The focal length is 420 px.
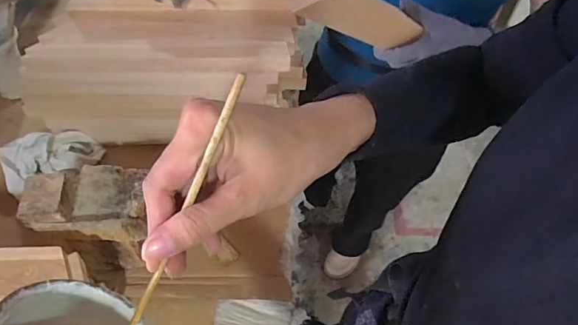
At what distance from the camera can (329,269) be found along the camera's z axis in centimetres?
139.2

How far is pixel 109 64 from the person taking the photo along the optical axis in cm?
68.6

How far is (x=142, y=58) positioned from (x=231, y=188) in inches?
20.85

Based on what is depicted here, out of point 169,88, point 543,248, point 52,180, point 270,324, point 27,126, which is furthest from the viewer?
point 27,126

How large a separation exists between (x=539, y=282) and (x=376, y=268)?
50.90 inches

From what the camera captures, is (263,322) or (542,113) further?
(263,322)

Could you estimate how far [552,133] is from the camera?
225 millimetres

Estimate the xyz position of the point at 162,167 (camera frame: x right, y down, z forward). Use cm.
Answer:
(-6.8, 0.3, 22.3)

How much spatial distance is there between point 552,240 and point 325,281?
4.140 ft

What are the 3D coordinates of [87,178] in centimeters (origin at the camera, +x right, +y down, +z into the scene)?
(-30.4, 2.5, 62.2)

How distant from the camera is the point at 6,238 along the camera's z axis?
0.694m

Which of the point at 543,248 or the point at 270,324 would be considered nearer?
the point at 543,248

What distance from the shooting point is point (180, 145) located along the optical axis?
22.3cm

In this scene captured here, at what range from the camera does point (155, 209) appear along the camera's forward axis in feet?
0.738

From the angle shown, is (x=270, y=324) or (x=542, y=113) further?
(x=270, y=324)

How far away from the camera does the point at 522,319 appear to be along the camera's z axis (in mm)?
206

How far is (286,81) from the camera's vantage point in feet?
2.780

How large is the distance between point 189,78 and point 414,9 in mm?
372

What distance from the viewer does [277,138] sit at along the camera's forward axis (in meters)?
0.235

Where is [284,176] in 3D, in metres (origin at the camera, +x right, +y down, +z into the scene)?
(-0.003, 0.008, 0.238)

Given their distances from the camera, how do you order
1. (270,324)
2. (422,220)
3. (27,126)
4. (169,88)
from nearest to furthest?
(270,324) < (169,88) < (27,126) < (422,220)

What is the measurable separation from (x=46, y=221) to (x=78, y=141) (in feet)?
0.931

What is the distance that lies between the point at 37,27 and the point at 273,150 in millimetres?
1046
